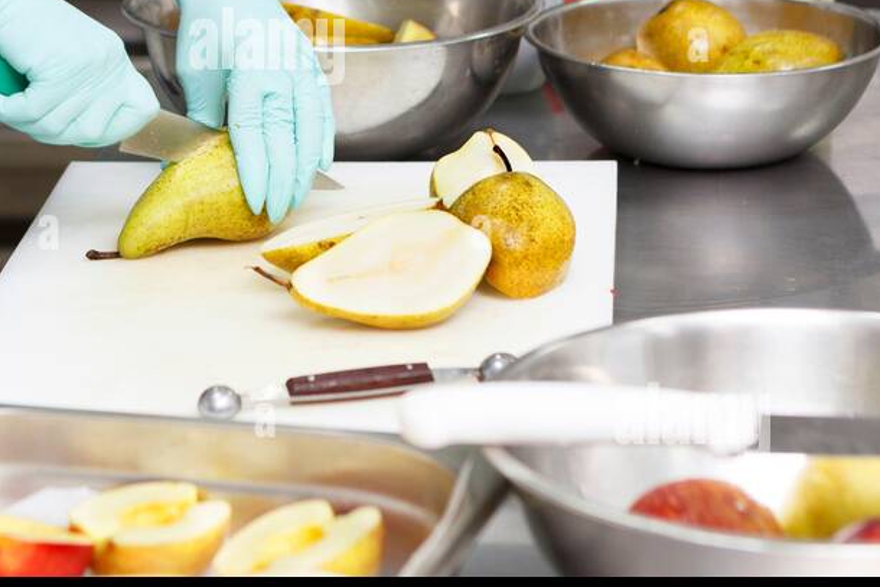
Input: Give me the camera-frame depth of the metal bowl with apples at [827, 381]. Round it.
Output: 1.4 metres, roughly.
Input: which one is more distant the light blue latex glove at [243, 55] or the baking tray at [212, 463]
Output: The light blue latex glove is the more distant one.
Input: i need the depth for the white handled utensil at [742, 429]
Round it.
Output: It's about 1.3 metres away.
